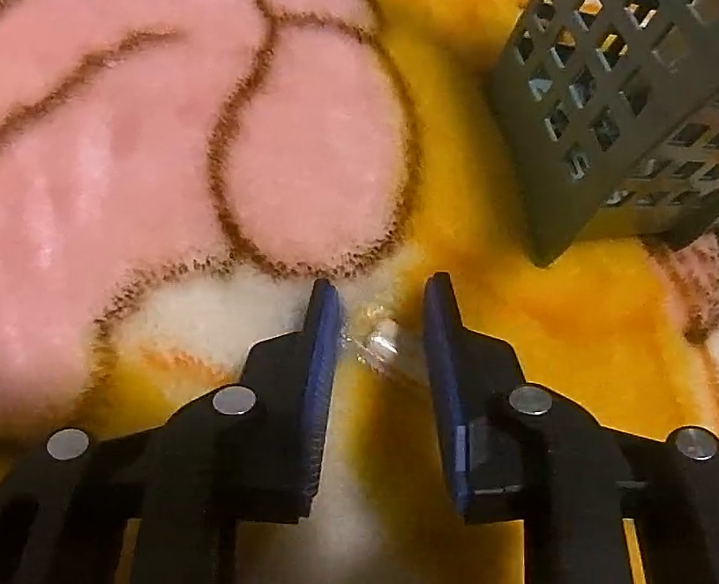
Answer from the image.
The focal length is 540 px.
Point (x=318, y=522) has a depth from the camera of 10.8 centimetres.
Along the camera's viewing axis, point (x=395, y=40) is 16.1 centimetres out.
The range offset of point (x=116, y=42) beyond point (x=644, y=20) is 3.1 centimetres.
